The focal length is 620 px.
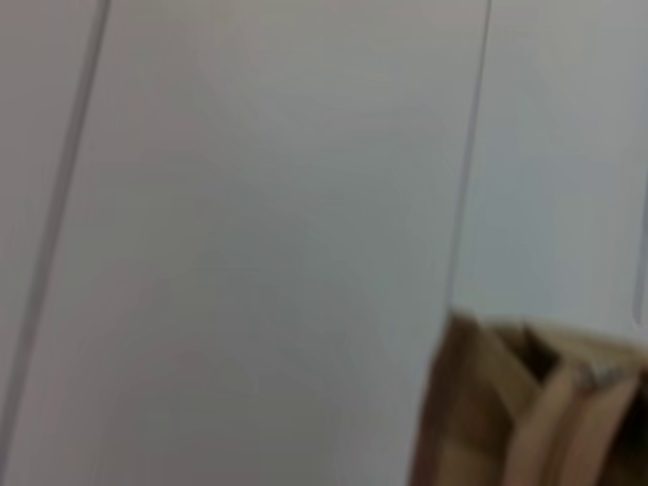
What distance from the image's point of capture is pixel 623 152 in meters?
0.889

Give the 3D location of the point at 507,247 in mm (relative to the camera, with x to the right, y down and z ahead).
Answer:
(221, 2, 718)

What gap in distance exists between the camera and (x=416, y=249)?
62.1cm

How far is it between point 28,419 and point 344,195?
30.8 centimetres

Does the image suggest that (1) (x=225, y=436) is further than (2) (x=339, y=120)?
No

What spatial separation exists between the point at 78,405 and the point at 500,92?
0.549 metres

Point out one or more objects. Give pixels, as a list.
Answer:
- bag (528, 404)

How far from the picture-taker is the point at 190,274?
46.1 centimetres

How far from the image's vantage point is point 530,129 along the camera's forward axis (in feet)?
2.437

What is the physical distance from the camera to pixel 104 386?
0.419 m

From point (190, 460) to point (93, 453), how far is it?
0.246ft

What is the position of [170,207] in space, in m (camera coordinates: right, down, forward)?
(-0.107, -0.028, 0.451)

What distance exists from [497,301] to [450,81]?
25.1cm

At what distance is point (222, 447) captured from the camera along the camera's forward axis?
1.566 ft

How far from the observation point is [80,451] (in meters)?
0.408

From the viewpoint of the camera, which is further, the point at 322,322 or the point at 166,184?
the point at 322,322

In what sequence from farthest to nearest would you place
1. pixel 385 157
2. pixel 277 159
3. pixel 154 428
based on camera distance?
pixel 385 157
pixel 277 159
pixel 154 428

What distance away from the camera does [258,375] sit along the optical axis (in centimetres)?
49.8
